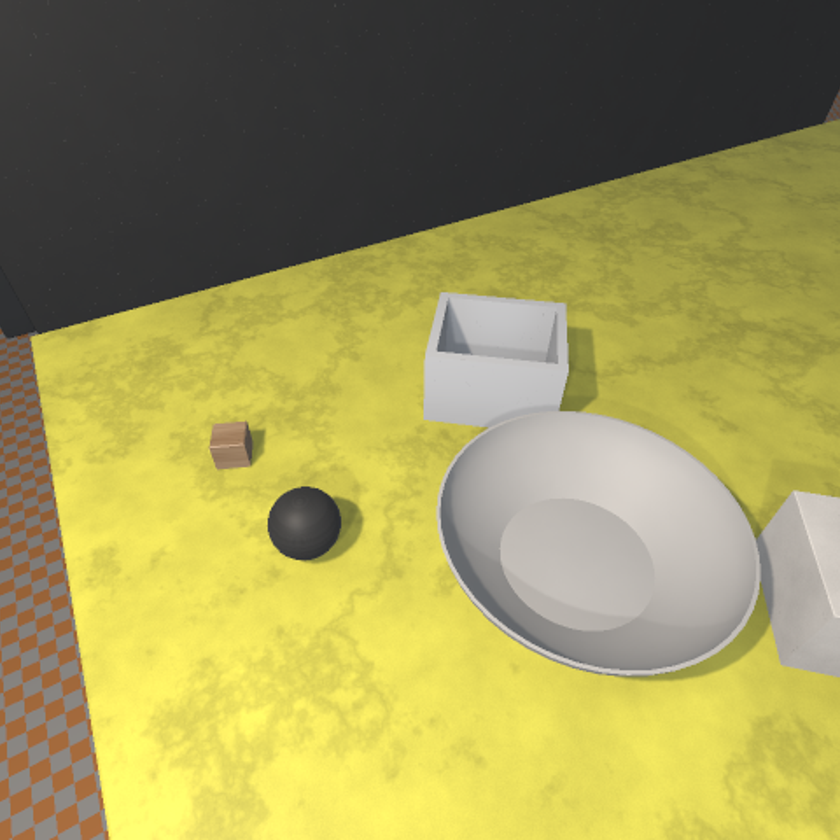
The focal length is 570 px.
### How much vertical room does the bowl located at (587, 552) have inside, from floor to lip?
5 centimeters

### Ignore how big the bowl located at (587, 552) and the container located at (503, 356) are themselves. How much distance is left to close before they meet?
3 centimeters

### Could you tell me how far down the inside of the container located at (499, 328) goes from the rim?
6 centimeters

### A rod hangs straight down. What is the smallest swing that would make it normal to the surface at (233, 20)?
90°

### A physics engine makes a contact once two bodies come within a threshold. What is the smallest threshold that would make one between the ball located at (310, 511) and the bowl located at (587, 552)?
7 centimeters

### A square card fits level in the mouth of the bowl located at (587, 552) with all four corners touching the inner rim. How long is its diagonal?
20 centimeters

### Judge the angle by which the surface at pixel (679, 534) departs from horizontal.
40°

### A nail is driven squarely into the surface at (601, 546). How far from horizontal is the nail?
90°

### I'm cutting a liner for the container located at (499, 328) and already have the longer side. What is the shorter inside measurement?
8 centimeters

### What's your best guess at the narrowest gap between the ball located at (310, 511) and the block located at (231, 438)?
7 centimeters

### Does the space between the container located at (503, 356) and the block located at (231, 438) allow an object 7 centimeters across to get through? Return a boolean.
true

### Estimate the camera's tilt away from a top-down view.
46°

